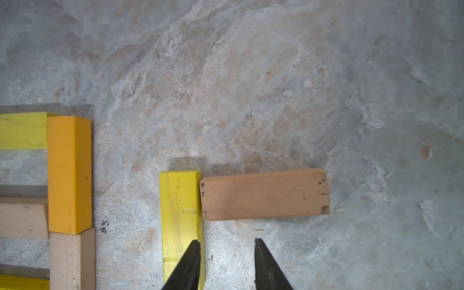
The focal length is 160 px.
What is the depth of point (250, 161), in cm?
13.3
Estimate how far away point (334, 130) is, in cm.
12.4
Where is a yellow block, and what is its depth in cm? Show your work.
Position in the image: (70, 131)
Edges: (69, 116), (70, 233)
Size in pixels = sqrt((70 - 69)^2 + (233 - 116)^2) = 117 px
Real size: about 9.2 cm
Depth = focal length * real size / size in pixels = 160 * 9.2 / 117 = 12.6 cm
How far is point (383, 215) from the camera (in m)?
0.12
